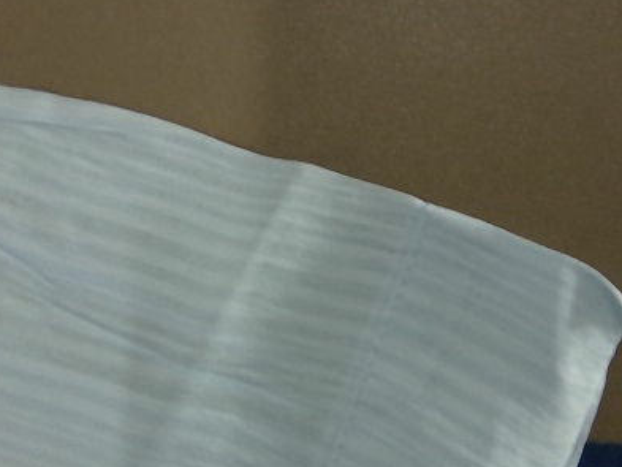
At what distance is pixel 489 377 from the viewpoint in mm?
152

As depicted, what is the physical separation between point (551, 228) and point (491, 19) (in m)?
0.047

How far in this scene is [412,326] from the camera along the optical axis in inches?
6.10

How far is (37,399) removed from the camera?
16.3 cm

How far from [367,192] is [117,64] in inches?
2.42

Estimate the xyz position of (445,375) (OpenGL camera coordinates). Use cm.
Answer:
(2.8, -3.0, -15.3)

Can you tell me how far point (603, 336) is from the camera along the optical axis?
0.150 meters

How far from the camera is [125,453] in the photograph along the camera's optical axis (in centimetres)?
16.1

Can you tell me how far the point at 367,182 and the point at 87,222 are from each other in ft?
0.201

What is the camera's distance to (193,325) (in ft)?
0.525

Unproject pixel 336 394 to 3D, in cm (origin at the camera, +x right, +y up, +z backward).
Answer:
(0.5, -3.4, -15.6)

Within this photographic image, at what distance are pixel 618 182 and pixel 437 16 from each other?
0.173ft

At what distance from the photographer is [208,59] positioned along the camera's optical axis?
16.1cm

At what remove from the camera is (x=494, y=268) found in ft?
0.502

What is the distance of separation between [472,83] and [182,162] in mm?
65

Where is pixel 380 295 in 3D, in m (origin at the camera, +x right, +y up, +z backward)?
(0.015, -0.013, -0.156)

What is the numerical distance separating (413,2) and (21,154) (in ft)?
0.301

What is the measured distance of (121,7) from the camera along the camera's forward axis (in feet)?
0.537
